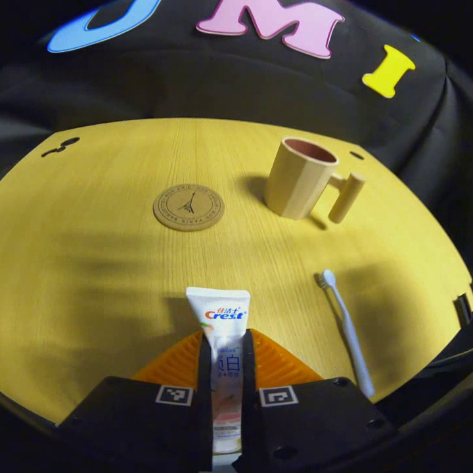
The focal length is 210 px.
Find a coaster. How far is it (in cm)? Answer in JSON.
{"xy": [187, 204], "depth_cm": 26.4}
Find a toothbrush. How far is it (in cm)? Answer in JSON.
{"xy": [324, 278], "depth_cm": 21.3}
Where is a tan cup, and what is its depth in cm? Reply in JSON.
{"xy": [304, 166], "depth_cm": 20.9}
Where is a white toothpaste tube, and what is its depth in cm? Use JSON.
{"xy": [219, 306], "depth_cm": 12.6}
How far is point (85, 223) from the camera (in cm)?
21.7
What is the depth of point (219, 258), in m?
0.222
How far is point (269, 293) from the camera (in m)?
0.204
